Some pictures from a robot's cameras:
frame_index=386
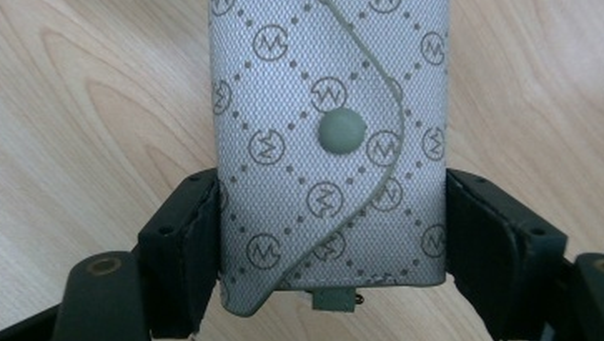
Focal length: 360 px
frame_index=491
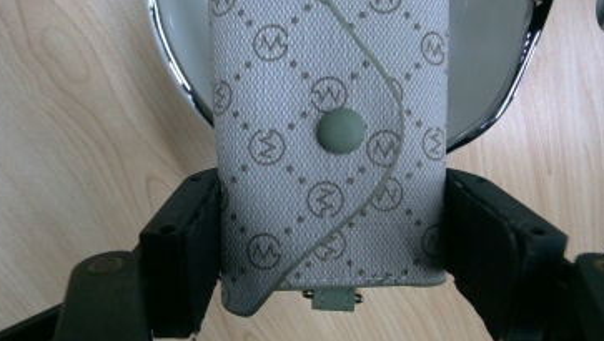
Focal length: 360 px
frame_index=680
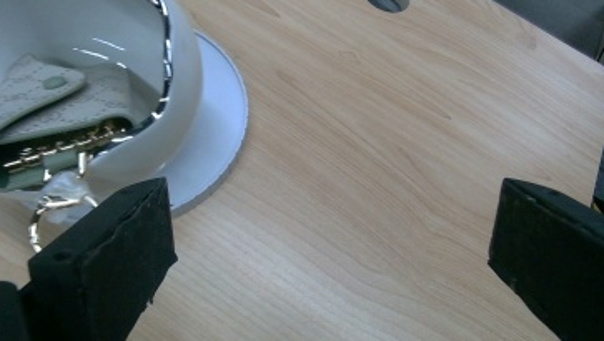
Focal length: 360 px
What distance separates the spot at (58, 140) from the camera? 0.151 metres
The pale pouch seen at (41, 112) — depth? 0.159 metres
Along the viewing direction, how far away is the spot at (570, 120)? 0.339 metres
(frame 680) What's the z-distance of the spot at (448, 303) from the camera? 0.244 metres
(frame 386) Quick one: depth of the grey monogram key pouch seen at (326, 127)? 0.082 metres
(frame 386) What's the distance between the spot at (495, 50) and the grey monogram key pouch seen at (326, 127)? 0.176 metres
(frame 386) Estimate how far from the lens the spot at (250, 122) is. 0.083 metres
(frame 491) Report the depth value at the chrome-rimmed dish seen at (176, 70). 0.112 metres
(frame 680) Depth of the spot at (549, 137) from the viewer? 0.325 metres
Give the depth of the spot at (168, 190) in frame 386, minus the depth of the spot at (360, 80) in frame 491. 0.089 metres
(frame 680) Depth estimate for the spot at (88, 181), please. 0.151 metres
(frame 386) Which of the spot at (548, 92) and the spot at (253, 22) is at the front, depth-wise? The spot at (253, 22)
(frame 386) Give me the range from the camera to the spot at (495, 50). 0.209 metres
